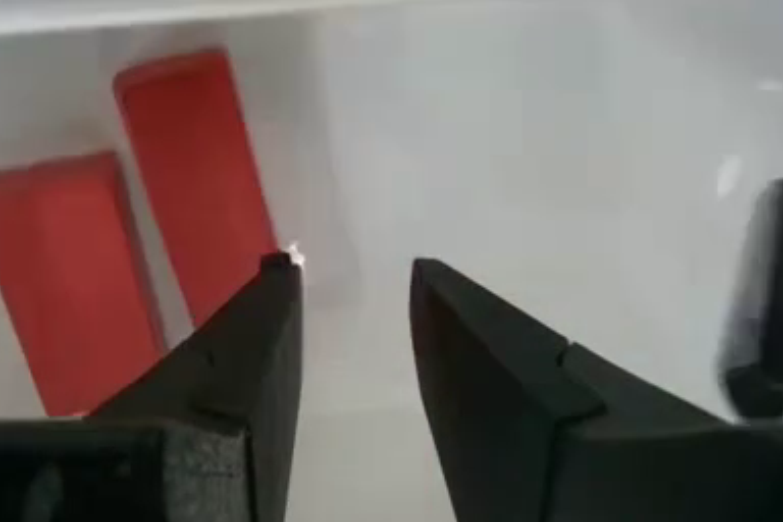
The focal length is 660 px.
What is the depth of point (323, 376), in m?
0.196
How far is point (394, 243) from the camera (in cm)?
18.7
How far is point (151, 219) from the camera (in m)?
0.162
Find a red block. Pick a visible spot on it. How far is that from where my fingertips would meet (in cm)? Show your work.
Where the fingertips would meet: pixel (360, 285), depth ≈ 11.0 cm
Red block: pixel (51, 213), depth ≈ 14.2 cm
Forward = object depth − fingertip depth = 14.2 − 11.0 = 3.2 cm
Right of the fingertips ≈ -6.3 cm
Down from the fingertips ≈ -1.0 cm
Distance = √(forward² + right² + down²) = √(3.2² + (-6.3)² + (-1.0)²) = 7.1 cm
